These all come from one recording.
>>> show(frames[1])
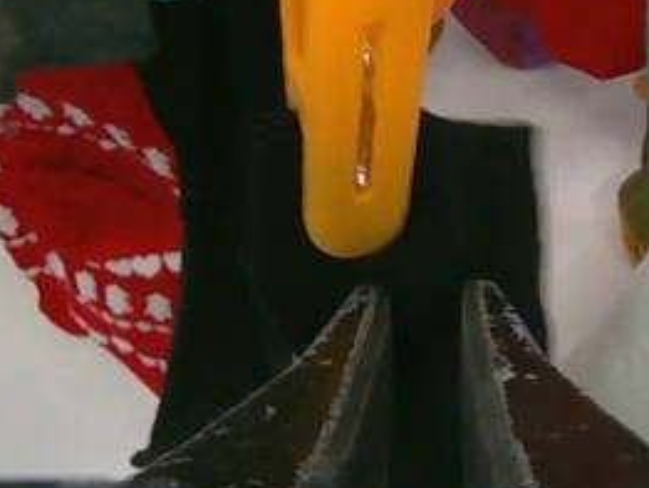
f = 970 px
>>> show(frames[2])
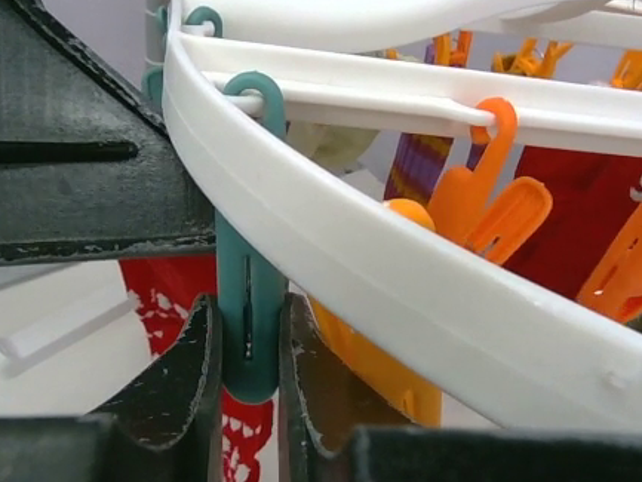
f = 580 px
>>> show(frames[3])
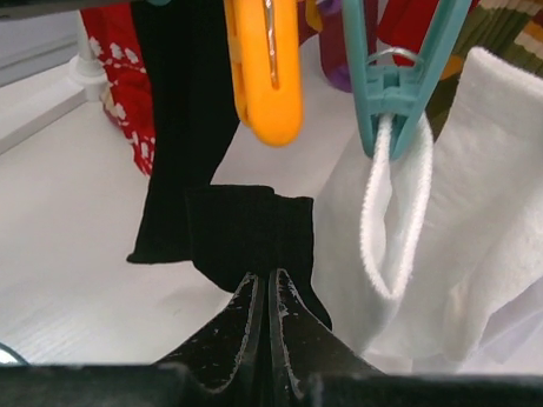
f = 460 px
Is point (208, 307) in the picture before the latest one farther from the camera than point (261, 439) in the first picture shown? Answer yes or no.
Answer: Yes.
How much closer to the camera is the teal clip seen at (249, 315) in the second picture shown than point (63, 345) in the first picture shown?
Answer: 38.6 centimetres.
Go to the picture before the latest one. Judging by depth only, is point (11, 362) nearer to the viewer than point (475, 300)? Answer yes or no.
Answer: No.
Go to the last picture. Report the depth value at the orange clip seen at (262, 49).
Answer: Approx. 11.0 centimetres.
